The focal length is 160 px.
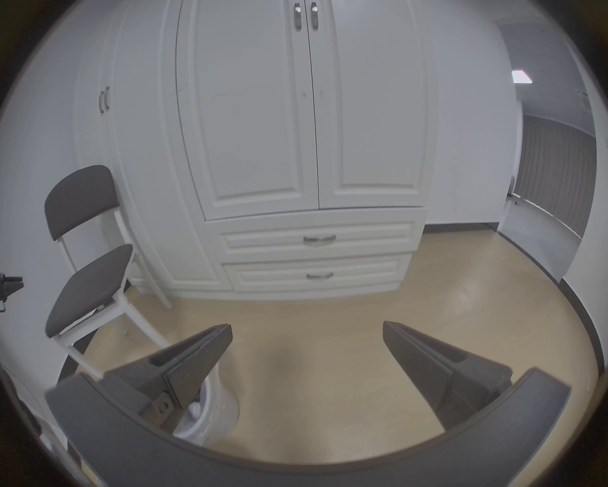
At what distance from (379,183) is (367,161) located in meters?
0.081

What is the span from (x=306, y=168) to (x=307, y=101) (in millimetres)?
188

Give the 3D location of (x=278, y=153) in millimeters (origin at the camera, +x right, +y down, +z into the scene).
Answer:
(-73, -257, 427)

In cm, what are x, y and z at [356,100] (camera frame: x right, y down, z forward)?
(14.4, -39.2, 34.5)

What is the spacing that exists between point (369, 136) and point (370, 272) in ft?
1.686

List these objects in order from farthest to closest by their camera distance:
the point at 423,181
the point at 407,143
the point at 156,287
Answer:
the point at 156,287, the point at 423,181, the point at 407,143

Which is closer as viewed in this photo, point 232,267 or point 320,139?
point 320,139

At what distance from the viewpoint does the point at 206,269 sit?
652 mm

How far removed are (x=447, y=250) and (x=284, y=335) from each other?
1.243 meters

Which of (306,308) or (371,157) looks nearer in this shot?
(371,157)

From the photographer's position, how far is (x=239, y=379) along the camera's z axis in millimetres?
455

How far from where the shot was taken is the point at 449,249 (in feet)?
3.215

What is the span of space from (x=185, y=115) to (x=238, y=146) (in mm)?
208

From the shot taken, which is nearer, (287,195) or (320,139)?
(320,139)

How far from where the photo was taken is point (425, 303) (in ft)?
2.156

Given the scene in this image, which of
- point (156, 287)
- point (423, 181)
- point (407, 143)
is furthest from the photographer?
point (156, 287)

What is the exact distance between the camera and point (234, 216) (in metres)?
0.522

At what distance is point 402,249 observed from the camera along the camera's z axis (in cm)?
58.8

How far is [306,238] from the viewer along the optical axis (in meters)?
0.551

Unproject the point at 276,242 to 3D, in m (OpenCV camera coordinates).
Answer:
(-0.096, -0.005, 0.563)

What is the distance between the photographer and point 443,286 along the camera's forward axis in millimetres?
719

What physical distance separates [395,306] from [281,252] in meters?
0.571

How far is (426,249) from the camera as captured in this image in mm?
1009
